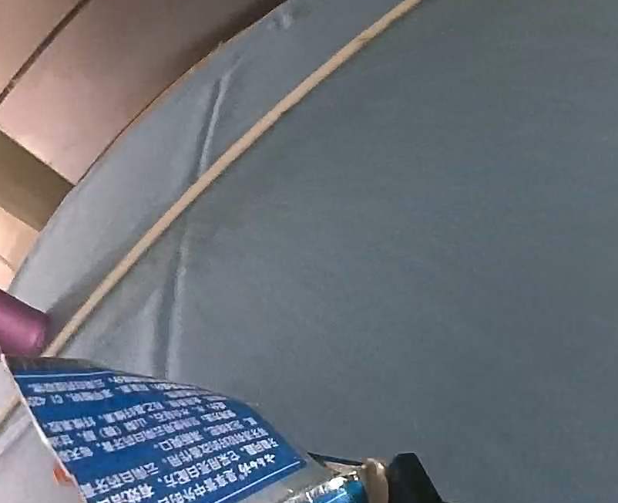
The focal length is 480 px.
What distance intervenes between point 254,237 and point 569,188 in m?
0.183

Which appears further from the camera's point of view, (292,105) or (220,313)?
(292,105)

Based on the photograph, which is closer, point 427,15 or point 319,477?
point 319,477

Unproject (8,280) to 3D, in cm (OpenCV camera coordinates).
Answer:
(-78.6, 4.8, 106.6)

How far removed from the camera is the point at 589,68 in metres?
0.218

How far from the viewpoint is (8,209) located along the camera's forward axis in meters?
0.899

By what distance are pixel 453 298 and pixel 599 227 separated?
2.80 inches

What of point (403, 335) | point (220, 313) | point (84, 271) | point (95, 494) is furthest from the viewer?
point (84, 271)

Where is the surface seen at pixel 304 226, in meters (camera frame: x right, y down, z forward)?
(-0.002, -0.014, 0.271)

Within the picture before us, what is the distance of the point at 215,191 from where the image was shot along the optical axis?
1.158 ft

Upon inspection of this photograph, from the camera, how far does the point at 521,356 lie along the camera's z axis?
16.1cm

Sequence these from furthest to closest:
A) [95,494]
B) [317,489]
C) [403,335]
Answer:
1. [403,335]
2. [317,489]
3. [95,494]

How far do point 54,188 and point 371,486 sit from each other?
3.759 feet

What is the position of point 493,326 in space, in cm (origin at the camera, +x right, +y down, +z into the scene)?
(7.2, 2.7, 17.4)

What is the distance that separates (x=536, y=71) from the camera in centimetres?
23.9

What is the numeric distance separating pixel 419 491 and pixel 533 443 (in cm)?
7.5

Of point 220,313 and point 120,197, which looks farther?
point 120,197

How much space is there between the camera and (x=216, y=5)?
578 millimetres

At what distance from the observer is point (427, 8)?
1.133ft

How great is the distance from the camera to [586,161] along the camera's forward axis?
0.622 ft

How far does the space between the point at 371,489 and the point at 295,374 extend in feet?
0.386

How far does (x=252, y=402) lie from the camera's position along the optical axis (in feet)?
0.719

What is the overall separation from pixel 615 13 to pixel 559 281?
0.206 m
